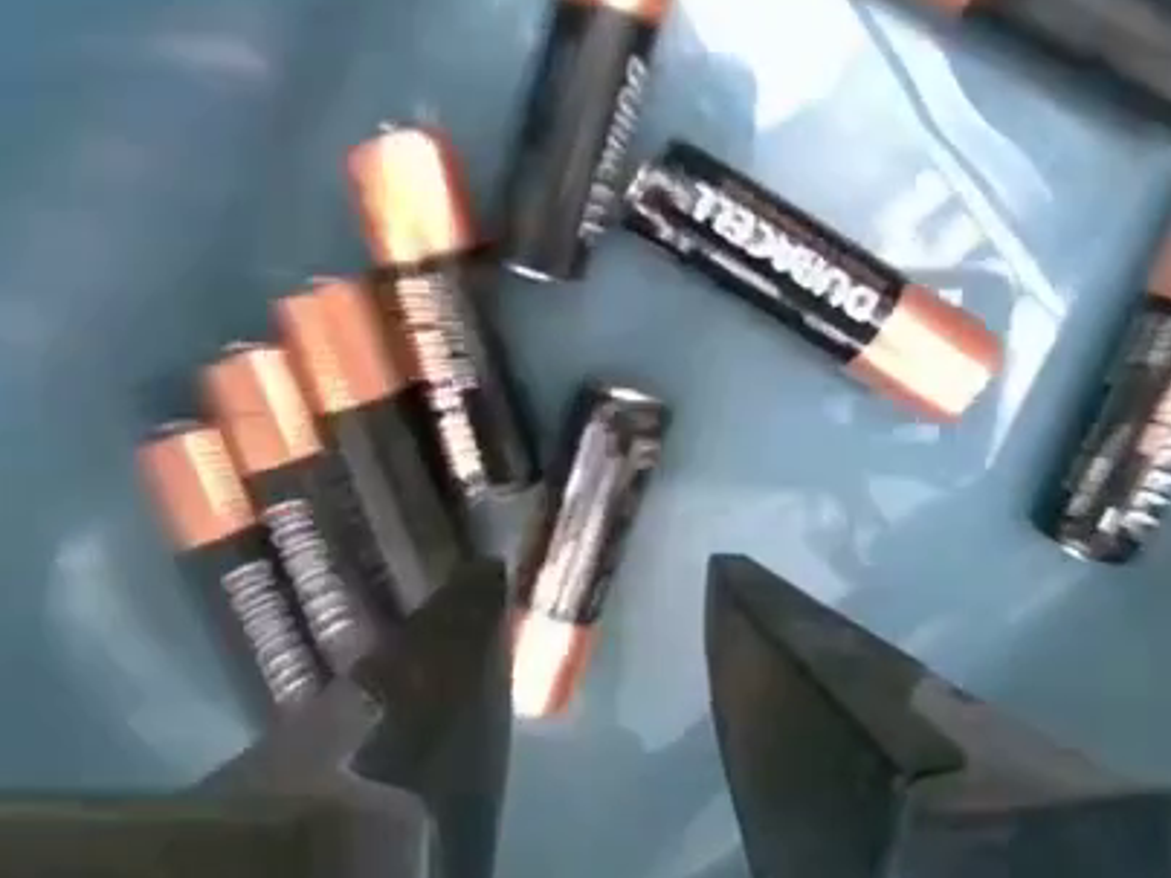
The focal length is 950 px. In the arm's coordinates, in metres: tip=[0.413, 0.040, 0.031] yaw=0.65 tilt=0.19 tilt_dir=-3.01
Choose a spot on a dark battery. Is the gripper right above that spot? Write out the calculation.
Dark battery: at (610, 436)
Spot straight below the gripper: (611, 542)
Offset right in the picture: about -0.001 m
Offset up in the picture: about 0.015 m
Picture right, in the arm's axes = (cos(yaw), sin(yaw)) = (cos(0.65), sin(0.65)) = (0.796, 0.605)
Picture up, in the arm's axes = (-sin(yaw), cos(yaw)) = (-0.605, 0.796)
Move = offset right * picture right + offset up * picture up = -0.001 * (0.796, 0.605) + 0.015 * (-0.605, 0.796) = (-0.010, 0.011) m
Goal = tip + move = (0.413, 0.040) + (-0.010, 0.011) = (0.403, 0.051) m
Distance to move = sqrt((-0.010)^2 + 0.011^2) = 0.015 m
Lined up (within 0.02 m)? 0.015 < 0.02, so yes
